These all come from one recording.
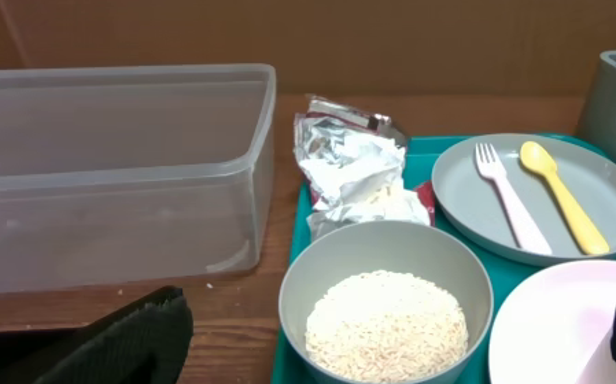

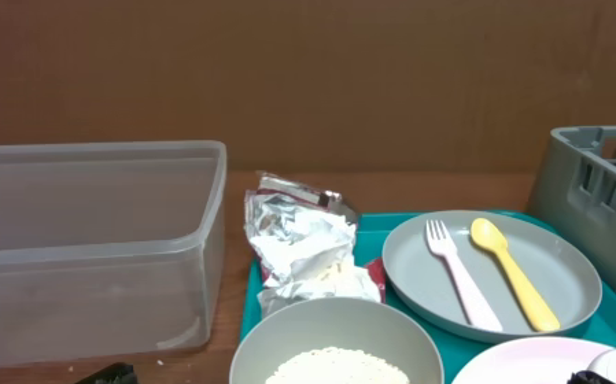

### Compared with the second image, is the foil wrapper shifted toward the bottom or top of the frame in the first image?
top

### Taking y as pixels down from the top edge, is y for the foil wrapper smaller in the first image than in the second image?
yes

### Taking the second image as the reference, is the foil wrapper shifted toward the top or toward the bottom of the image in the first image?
toward the top

